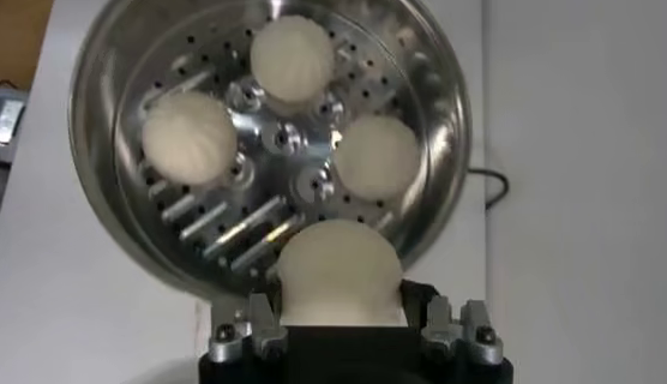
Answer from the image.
Estimate depth: point column 85, row 60. Report lengths in inches. 10.7
Is point column 176, row 300 less than 9 inches away from where the picture was taken? (Y/N) N.
Point column 636, row 243 and point column 80, row 309: which is further from the camera? point column 80, row 309
is point column 7, row 166 behind point column 73, row 298 depth-wise
(Y/N) Y.
